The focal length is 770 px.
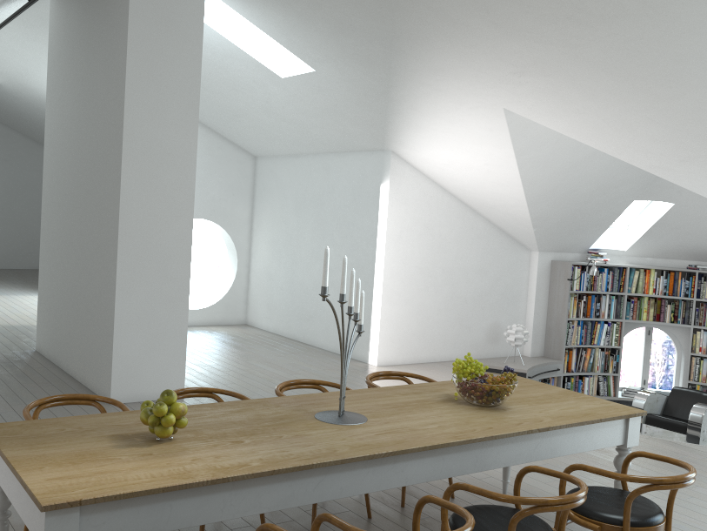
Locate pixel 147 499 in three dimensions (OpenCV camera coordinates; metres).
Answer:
(-0.74, 0.84, 2.75)

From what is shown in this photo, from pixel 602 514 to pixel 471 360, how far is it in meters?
1.07

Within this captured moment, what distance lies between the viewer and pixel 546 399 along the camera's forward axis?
4573 mm

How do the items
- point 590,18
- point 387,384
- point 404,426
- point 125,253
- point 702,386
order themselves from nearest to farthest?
point 404,426, point 590,18, point 125,253, point 387,384, point 702,386

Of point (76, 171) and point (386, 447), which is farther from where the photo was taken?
point (76, 171)

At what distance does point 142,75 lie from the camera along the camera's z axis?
6693 millimetres

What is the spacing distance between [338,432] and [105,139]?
4511mm

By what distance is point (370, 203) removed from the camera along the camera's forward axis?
9.56m

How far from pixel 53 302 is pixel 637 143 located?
20.1ft

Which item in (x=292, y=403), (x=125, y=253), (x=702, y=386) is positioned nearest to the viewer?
(x=292, y=403)

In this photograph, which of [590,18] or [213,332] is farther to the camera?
[213,332]

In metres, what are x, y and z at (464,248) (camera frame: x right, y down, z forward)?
(1.45, -0.22, 10.09)

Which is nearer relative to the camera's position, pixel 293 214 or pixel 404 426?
pixel 404 426

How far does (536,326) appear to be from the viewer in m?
10.9

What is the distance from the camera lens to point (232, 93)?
31.3 feet

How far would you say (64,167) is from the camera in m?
8.08

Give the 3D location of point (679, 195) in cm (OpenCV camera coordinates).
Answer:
(414, -89, 991)

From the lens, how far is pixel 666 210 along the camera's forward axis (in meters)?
10.2

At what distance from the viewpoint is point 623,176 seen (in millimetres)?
9173

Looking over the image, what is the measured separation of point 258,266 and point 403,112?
4.55 metres

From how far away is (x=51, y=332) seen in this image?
838 centimetres

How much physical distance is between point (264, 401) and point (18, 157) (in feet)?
53.9

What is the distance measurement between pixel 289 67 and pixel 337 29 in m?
1.58
